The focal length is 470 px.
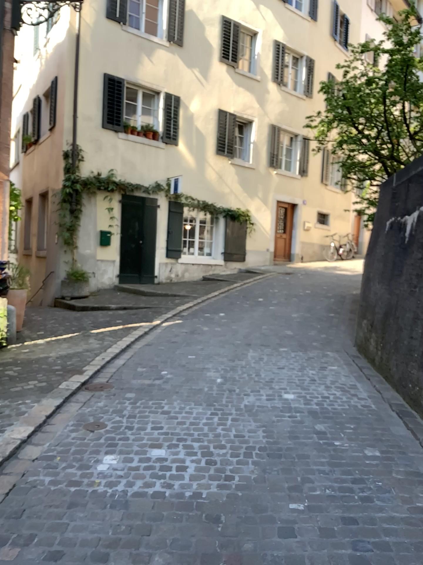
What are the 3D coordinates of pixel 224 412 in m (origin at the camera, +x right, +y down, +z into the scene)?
(0.10, 1.05, 3.77)

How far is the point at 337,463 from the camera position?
9.63 ft

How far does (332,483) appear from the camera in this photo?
269 centimetres

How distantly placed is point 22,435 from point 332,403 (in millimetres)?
2443

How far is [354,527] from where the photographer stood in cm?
230

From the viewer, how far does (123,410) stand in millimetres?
3777

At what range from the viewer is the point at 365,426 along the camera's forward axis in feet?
11.6

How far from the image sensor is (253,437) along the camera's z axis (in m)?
3.31

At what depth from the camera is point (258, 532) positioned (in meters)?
2.25

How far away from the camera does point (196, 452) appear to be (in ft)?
10.0

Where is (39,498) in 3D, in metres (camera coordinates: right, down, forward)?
(-0.92, 1.15, 2.50)

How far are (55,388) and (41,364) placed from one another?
0.78 metres

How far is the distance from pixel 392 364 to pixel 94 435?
2894 mm

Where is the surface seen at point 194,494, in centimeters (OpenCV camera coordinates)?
(-10, 115, 256)

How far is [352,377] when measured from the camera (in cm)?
476

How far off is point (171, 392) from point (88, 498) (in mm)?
1773
